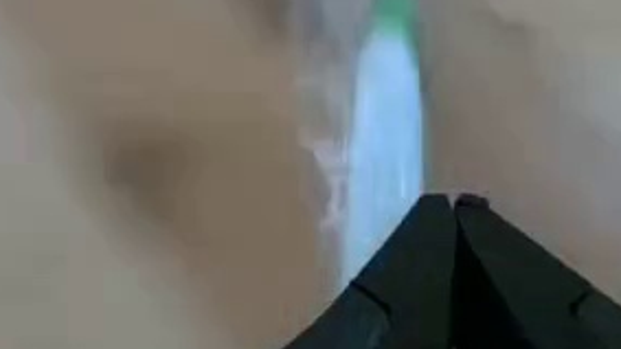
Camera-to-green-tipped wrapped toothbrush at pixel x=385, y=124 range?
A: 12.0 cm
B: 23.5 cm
A
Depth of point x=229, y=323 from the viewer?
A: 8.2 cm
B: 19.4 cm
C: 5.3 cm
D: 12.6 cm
D
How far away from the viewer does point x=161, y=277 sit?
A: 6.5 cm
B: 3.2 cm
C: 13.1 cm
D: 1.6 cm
C
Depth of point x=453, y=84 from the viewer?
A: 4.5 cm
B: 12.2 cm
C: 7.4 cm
B
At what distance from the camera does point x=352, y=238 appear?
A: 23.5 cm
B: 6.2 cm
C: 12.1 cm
C
